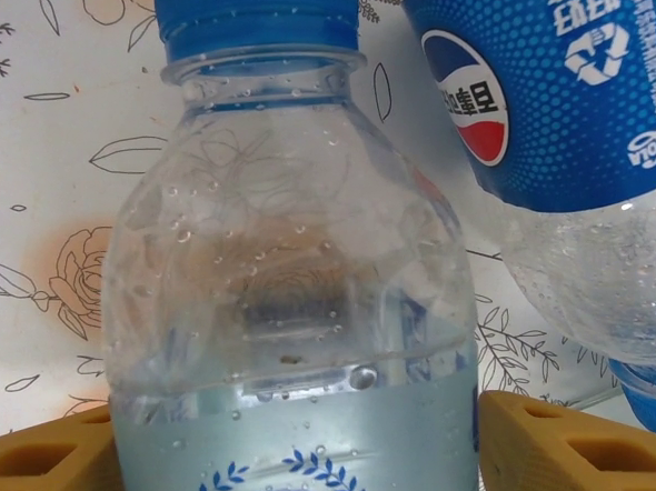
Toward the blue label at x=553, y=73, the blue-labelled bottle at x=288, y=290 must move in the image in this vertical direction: up.
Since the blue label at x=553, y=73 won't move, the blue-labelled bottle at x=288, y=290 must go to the right in the image to meet it.
